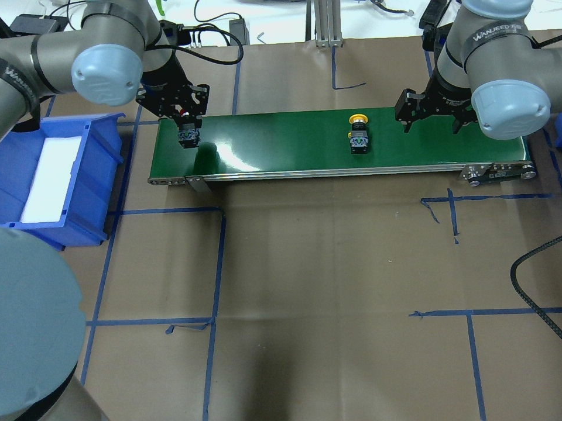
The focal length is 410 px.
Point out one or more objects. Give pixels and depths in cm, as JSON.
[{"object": "aluminium frame post", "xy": [328, 17], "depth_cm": 98.6}]
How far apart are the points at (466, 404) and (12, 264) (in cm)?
70.5
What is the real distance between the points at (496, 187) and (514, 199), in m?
0.045
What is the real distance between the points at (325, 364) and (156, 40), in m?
0.612
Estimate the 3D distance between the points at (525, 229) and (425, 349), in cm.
32.5
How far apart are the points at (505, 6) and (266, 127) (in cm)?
55.6
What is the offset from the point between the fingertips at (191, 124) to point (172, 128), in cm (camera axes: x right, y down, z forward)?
-6.5, -0.6, 7.1
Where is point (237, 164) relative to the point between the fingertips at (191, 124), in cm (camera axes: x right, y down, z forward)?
8.9, 7.8, 2.7
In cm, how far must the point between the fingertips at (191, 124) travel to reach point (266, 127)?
15.7
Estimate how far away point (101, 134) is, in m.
0.877
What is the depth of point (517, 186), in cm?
87.3
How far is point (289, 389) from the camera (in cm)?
74.1
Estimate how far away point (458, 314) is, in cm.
77.5
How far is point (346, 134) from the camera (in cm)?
87.1
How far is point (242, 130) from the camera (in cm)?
89.9
